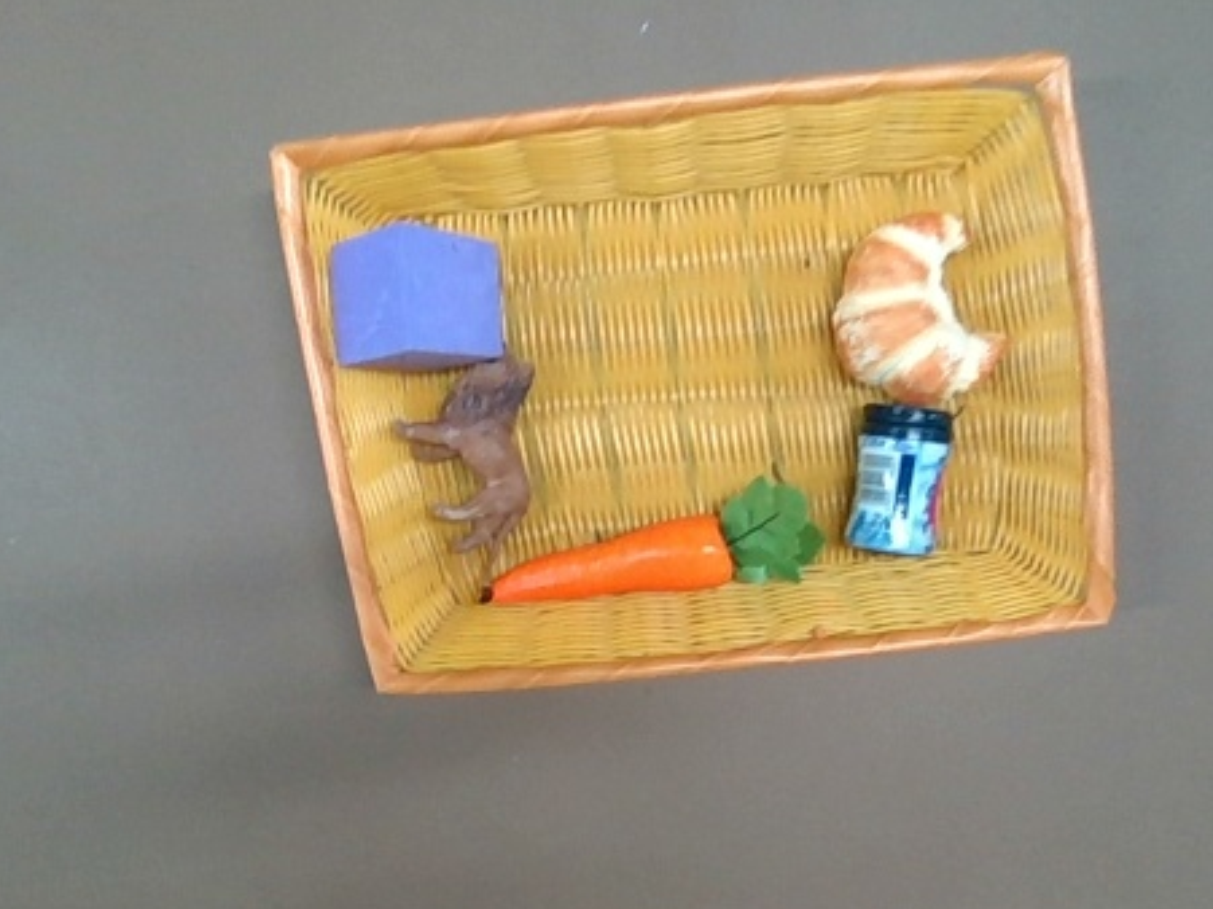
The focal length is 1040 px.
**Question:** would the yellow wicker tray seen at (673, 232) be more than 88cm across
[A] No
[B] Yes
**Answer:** A

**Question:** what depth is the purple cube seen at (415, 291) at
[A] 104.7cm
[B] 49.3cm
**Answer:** B

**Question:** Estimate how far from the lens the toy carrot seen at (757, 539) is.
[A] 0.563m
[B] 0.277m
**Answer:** A

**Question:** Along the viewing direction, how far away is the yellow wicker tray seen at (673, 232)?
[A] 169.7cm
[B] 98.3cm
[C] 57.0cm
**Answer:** C

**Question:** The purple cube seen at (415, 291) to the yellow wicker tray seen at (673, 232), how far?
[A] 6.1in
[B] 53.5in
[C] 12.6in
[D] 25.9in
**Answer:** A

